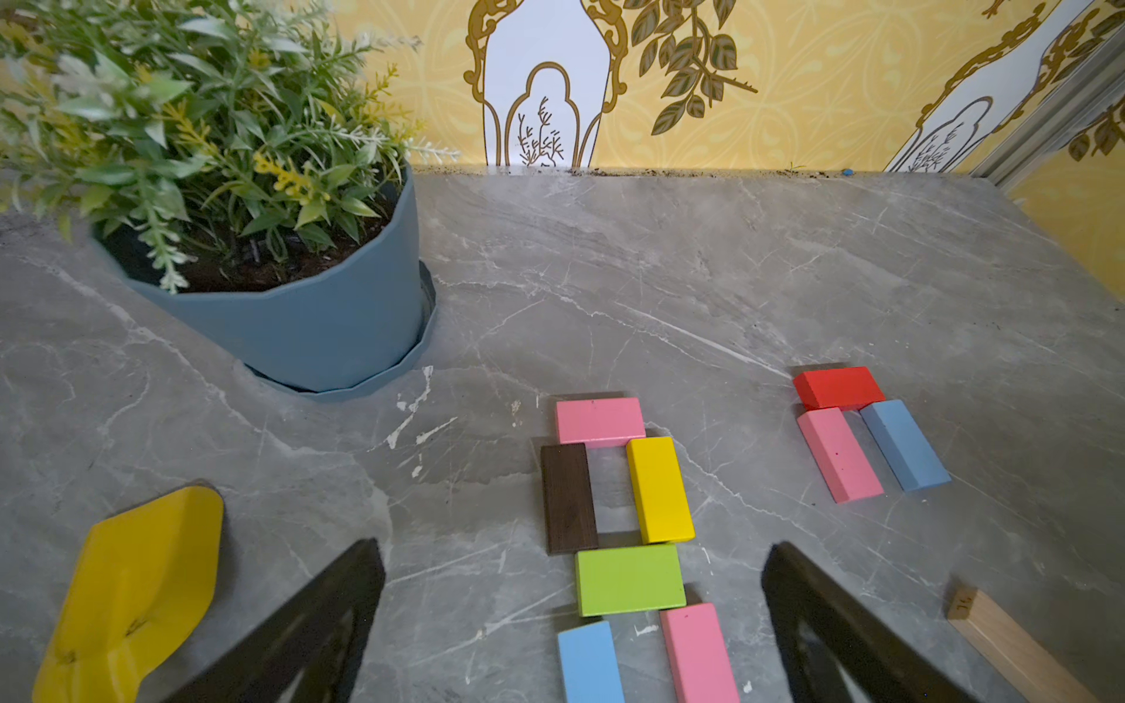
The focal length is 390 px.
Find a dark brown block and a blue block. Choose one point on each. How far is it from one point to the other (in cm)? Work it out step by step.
Dark brown block: pixel (568, 496), depth ≈ 24.2 cm
Blue block: pixel (912, 457), depth ≈ 28.2 cm
Difference in the image plane ≈ 24.7 cm
Depth difference = 28.2 − 24.2 = 4.0 cm
Distance = √(difference in the image plane² + depth difference²) = √(24.7² + 4.0²) = 25.0 cm
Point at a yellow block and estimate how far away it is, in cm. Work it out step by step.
Position in the image: (654, 467)
Edges: (634, 495), (683, 486)
Span in the image = √((683 − 634)² + (495 − 486)²) = 50 px
True span ≈ 3.3 cm
Distance = focal length × true span ÷ span in the image = 390 × 3.3 ÷ 50 = 25.7 cm
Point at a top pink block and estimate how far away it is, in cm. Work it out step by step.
Position in the image: (599, 423)
Edges: (557, 425), (643, 420)
Span in the image = √((643 − 557)² + (425 − 420)²) = 86 px
True span ≈ 6.0 cm
Distance = focal length × true span ÷ span in the image = 390 × 6.0 ÷ 86 = 27.2 cm
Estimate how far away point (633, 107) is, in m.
0.428
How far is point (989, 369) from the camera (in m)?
0.359
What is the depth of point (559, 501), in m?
0.240
